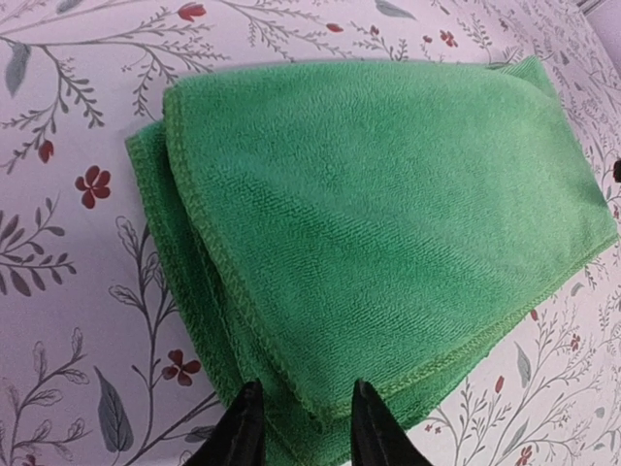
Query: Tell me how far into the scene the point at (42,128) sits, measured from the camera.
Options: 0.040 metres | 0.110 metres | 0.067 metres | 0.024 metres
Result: 0.110 metres
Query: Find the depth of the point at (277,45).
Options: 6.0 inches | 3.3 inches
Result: 6.0 inches
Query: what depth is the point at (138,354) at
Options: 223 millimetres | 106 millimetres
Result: 106 millimetres
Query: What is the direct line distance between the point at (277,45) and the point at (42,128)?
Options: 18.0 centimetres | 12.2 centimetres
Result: 12.2 centimetres
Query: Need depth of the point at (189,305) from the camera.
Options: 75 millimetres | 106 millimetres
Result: 106 millimetres
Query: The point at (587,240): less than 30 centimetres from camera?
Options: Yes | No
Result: Yes
